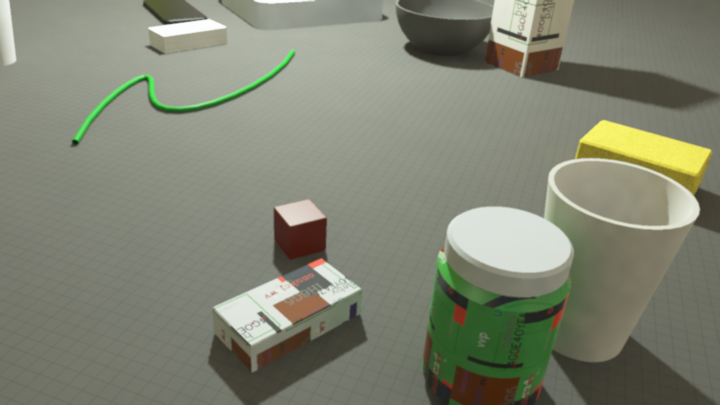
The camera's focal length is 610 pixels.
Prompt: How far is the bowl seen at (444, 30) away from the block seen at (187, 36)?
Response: approx. 365 mm

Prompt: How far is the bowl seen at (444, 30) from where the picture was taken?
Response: approx. 864 mm

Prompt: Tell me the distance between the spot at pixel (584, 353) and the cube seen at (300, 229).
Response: approx. 208 mm

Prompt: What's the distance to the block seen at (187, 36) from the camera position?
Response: approx. 865 mm

